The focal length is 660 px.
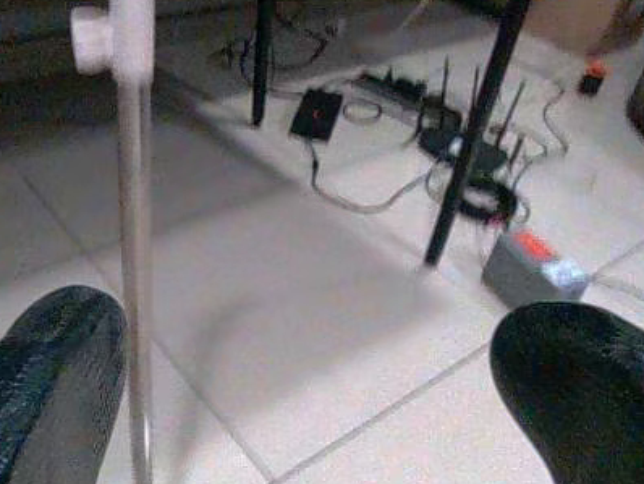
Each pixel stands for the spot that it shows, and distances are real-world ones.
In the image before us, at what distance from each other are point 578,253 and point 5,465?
1324mm

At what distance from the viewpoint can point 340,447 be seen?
861mm

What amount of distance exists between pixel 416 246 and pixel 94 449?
3.759 ft

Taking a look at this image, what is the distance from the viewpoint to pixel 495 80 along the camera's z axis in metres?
0.955

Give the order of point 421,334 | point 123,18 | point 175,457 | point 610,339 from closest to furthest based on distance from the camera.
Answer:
point 610,339
point 123,18
point 175,457
point 421,334

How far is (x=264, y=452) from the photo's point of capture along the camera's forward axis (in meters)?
0.836

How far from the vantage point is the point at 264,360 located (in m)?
0.952

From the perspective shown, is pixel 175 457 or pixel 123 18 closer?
pixel 123 18

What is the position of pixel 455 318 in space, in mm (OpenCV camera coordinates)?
(216, 125, 1083)

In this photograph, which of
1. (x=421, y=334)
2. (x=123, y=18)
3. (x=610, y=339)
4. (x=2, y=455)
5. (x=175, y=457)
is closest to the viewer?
(x=2, y=455)

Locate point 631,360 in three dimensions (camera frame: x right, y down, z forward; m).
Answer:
(0.036, 0.014, 0.079)

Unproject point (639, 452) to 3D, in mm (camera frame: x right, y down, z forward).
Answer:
(34, 23, 72)

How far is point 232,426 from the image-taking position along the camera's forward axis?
2.812 ft

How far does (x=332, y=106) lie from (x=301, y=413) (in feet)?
2.812

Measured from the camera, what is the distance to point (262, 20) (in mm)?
1342

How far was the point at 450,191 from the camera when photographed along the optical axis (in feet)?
3.574

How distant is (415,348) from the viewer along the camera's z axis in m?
1.017

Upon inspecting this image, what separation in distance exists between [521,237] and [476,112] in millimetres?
248

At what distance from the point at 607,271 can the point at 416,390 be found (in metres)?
0.516

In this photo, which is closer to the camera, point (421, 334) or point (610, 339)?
point (610, 339)

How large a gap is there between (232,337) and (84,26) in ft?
2.335

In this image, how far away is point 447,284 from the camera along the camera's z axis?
1148mm
